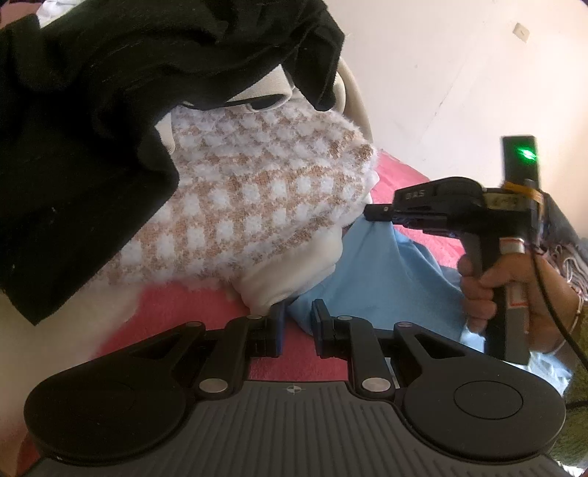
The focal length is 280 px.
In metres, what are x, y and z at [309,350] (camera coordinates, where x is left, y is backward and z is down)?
(-0.010, -0.162, 0.065)

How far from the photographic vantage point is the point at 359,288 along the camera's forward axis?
199 mm

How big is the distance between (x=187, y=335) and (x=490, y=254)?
21.0cm

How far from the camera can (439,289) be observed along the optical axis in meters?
0.228

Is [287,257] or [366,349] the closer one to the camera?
[366,349]

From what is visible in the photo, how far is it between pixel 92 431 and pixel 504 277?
9.65 inches

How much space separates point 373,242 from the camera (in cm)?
24.0

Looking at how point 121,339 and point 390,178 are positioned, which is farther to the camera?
point 390,178

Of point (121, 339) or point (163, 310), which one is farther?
point (163, 310)

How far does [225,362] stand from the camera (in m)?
0.074

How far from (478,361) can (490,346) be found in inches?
6.57

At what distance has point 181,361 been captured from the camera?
2.85 inches

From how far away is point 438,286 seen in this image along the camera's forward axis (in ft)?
0.752

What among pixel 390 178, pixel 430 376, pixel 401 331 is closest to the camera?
pixel 430 376

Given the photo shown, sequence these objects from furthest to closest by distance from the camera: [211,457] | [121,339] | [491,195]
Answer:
[491,195]
[121,339]
[211,457]

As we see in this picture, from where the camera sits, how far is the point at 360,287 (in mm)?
201

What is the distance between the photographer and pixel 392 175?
45.6 cm

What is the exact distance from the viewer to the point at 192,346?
0.082 meters

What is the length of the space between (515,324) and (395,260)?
125 millimetres

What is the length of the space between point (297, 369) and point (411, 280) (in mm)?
133

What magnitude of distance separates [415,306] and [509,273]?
0.084 metres

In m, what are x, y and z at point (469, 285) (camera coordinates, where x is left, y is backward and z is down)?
(-0.142, -0.190, 0.033)

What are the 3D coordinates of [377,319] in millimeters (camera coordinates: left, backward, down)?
(-60, -185, 53)
